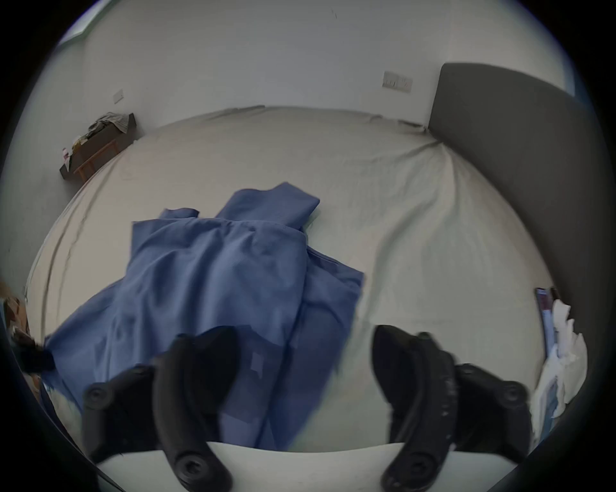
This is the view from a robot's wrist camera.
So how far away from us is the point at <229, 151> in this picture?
15.1 inches
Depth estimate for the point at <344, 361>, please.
5.2 inches
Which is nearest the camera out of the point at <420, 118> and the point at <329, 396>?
The point at <329, 396>
